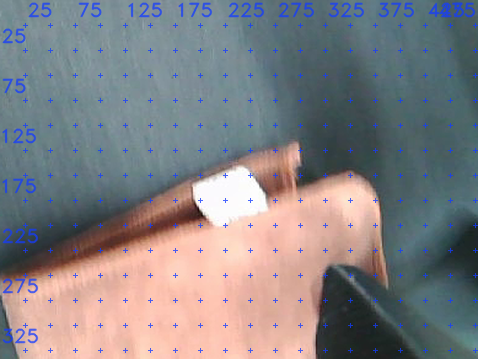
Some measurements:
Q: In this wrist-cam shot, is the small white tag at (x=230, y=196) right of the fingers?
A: Yes.
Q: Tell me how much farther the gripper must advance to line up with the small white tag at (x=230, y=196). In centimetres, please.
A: The approach-axis offset between the TCP and the small white tag at (x=230, y=196) is 15.9 cm.
